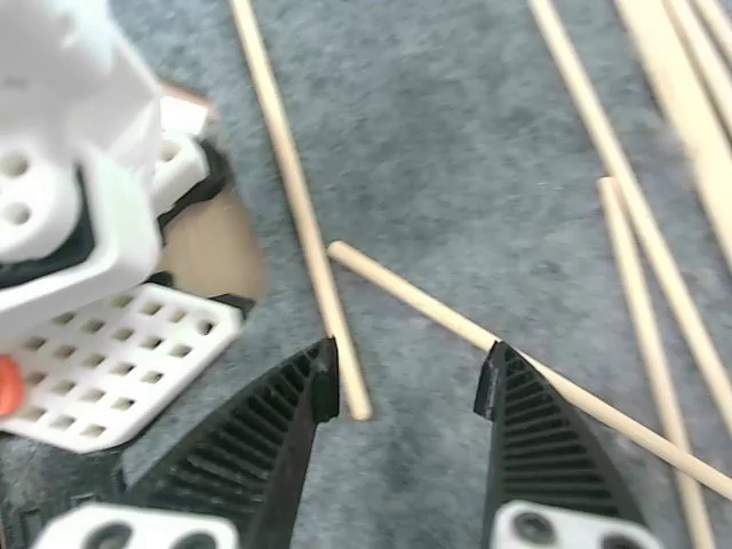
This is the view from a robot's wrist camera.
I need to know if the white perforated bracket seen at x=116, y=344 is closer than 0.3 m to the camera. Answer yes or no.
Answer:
yes
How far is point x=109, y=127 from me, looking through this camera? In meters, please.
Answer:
0.123 m
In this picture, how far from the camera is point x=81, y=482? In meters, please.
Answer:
0.168 m
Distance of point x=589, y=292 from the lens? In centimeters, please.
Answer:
18.1 cm
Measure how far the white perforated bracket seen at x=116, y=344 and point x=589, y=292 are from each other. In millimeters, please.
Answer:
157 mm
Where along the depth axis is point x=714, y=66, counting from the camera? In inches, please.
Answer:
7.9 in
